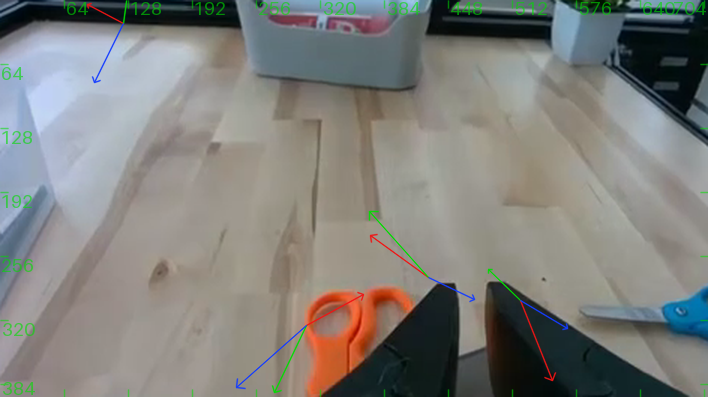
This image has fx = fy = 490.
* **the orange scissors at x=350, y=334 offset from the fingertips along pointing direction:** 11 centimeters
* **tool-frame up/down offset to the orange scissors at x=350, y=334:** 8 centimeters down
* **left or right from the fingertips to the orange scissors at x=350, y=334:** left
